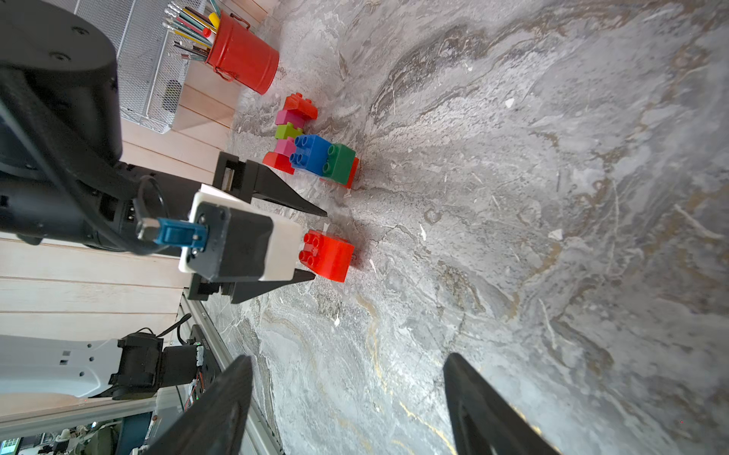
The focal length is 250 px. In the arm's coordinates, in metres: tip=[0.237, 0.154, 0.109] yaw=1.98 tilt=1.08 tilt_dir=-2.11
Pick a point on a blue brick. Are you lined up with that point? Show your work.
Blue brick: pixel (310, 157)
Where the gripper would land if it went straight down: (469, 350)
Gap right in the picture ~ -0.101 m
Gap up in the picture ~ 0.152 m
Picture right, in the arm's axes = (cos(yaw), sin(yaw)) = (cos(1.98), sin(1.98)) = (-0.398, 0.917)
Picture up, in the arm's axes = (-sin(yaw), cos(yaw)) = (-0.917, -0.398)
Move = gap right * picture right + gap up * picture up = -0.101 * (-0.398, 0.917) + 0.152 * (-0.917, -0.398) = (-0.099, -0.153) m
New position = tip + move = (0.237, 0.154) + (-0.099, -0.153) = (0.138, 0.001) m
Distance to move = sqrt((-0.099)**2 + (-0.153)**2) = 0.182 m
Lined up (within 0.02 m)? 0.182 >= 0.02, so no
